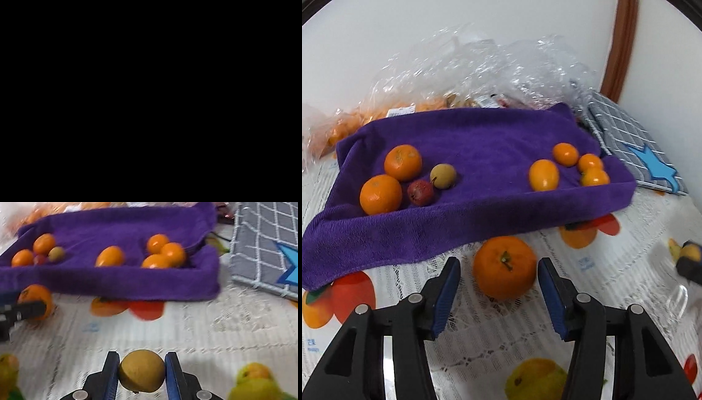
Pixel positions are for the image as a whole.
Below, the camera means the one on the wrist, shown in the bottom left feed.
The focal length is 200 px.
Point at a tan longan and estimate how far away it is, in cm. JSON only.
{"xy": [141, 371], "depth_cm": 10.4}
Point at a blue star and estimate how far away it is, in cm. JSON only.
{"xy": [296, 249], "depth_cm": 24.0}
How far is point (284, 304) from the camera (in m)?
0.198
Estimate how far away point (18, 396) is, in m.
0.148
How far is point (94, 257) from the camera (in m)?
0.289
